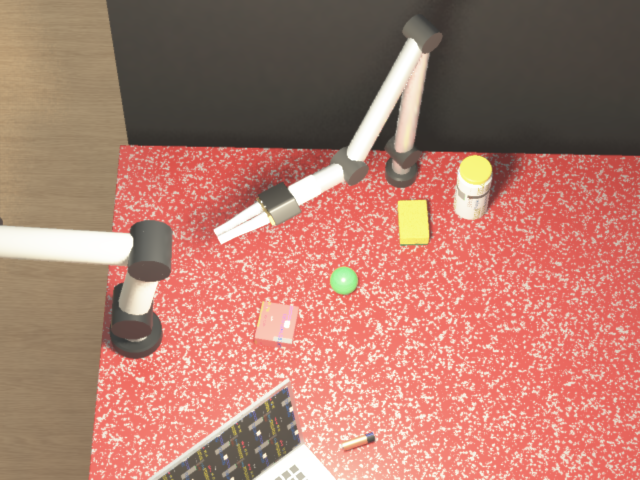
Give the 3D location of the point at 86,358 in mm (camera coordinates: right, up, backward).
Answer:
(-576, -292, -4401)

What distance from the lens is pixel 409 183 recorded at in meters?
3.739

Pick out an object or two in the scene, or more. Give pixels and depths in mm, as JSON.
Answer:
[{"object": "box", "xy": [276, 325], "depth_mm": 3551}, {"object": "sponge", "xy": [413, 222], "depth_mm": 3669}]

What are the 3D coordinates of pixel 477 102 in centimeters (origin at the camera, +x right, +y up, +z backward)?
(34.2, 29.9, -388.1)

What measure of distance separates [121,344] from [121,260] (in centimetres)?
30.3

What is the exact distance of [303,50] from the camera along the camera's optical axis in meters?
3.733

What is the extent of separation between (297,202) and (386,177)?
391 mm

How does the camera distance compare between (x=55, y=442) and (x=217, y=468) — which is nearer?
(x=217, y=468)

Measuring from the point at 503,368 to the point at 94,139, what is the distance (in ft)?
5.321

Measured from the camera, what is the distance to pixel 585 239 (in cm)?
369.0

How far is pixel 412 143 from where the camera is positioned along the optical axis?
3644mm

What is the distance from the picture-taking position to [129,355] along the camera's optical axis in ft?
11.573

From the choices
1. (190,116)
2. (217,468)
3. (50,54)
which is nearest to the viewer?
(217,468)

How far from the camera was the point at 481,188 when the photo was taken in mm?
3606

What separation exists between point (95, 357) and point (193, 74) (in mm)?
917

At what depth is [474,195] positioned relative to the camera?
362.5 cm

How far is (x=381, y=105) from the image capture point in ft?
11.100

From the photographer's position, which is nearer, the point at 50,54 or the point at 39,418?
the point at 39,418
